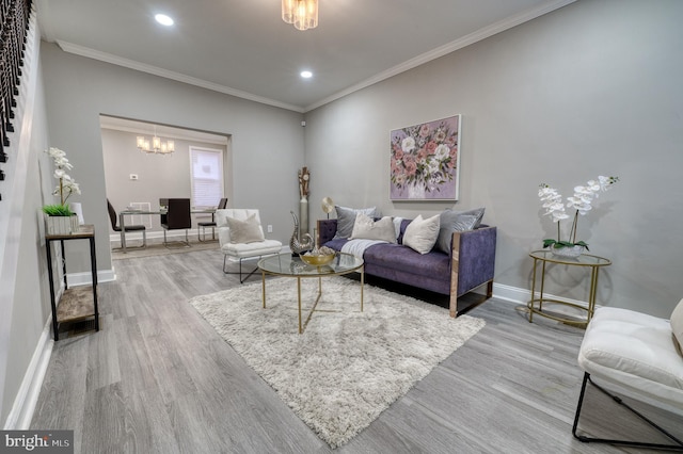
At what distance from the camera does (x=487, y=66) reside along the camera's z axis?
275 centimetres

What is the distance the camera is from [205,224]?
5926 millimetres

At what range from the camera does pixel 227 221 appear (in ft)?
11.3

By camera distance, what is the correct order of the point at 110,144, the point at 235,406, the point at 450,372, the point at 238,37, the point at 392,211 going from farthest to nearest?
the point at 110,144, the point at 392,211, the point at 238,37, the point at 450,372, the point at 235,406

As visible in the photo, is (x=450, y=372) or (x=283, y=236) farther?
(x=283, y=236)

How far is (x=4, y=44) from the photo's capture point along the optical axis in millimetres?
1304

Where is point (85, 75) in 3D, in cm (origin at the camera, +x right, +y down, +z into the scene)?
(-290, -172, 316)

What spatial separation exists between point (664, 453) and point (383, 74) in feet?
12.8

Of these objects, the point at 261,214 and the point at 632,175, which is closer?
the point at 632,175

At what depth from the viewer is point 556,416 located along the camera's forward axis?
1283mm

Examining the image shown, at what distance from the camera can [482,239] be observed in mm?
2539

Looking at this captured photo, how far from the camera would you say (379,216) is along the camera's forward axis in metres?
3.84

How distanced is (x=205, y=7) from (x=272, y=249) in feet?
7.99

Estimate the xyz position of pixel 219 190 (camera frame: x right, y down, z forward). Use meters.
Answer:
(-3.31, -1.00, 7.55)

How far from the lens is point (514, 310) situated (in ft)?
8.14

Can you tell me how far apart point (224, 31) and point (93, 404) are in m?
3.10

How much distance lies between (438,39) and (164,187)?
6.60 m

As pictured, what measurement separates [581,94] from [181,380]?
3.47 m

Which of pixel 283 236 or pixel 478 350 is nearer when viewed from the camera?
pixel 478 350

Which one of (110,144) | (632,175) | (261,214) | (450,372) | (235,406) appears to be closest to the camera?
(235,406)

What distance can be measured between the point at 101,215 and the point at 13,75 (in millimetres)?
2240

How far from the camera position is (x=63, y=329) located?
6.82 feet

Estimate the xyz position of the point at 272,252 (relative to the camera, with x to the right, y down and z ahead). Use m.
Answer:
(-0.85, 0.31, 3.46)
